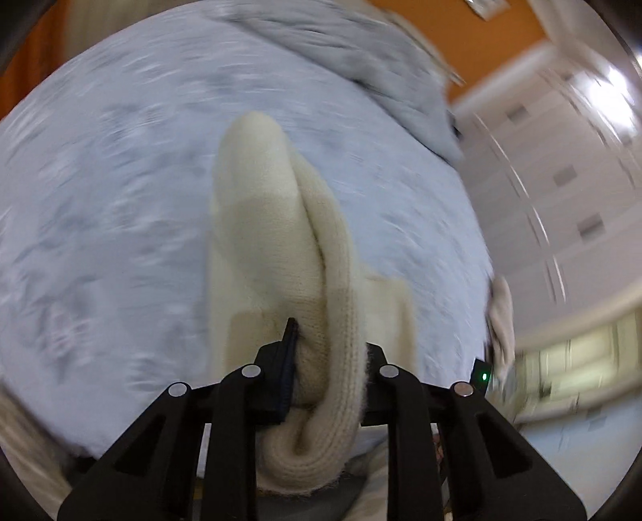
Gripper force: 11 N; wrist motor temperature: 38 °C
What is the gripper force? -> The gripper force is 11 N.
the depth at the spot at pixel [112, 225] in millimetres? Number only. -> 212
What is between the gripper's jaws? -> It is a folded, cream-coloured knitted cloth or garment.
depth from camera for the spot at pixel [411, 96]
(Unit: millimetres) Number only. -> 1041
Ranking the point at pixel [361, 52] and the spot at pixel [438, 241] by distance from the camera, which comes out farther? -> point at pixel [361, 52]
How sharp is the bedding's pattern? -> Somewhat blurred
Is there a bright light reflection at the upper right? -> Yes, there is a bright glare at the upper right.
